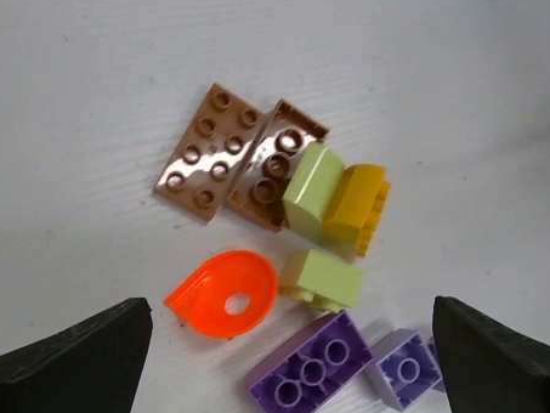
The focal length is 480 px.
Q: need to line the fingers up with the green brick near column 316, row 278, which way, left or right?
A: right
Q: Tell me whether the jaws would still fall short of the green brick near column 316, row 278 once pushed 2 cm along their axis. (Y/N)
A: Y
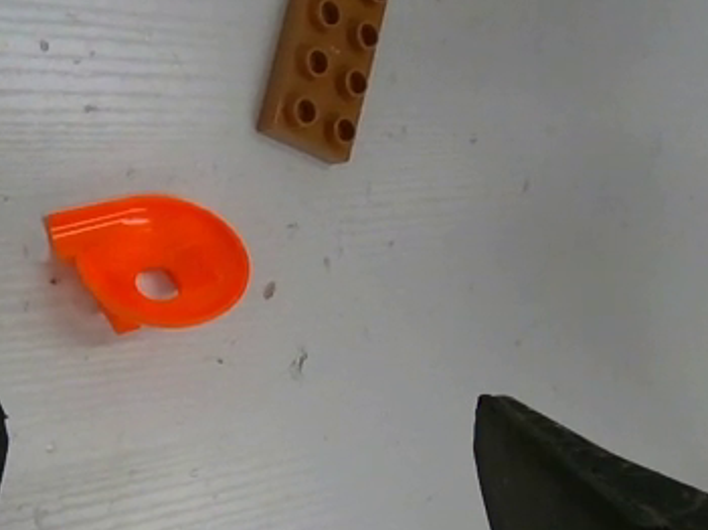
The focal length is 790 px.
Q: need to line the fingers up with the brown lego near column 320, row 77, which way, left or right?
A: right
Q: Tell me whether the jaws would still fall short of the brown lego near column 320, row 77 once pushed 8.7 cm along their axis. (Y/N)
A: Y
